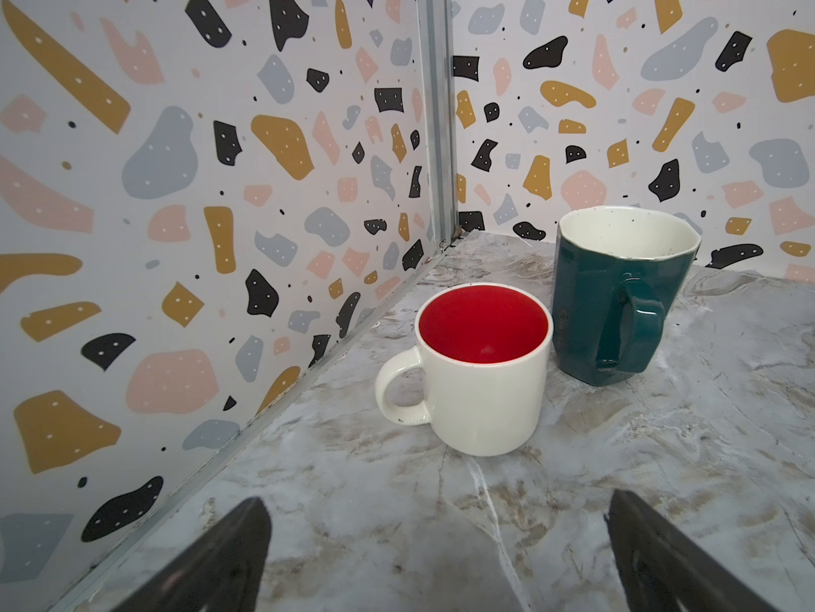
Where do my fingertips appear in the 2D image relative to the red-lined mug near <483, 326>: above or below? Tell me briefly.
The fingertips appear below the red-lined mug near <483, 326> in the 2D image.
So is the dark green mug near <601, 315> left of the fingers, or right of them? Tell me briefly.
Going by the photo, right.
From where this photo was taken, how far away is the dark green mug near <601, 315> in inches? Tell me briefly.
8.7 in or so.
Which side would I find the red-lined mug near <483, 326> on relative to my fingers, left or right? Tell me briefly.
Hmm, right.
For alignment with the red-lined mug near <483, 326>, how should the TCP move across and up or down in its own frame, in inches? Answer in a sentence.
You'd move 1.2 in to the right and 1.2 in down.
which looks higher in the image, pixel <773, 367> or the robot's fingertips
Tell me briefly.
In the image, pixel <773, 367> appears higher than the robot's fingertips.
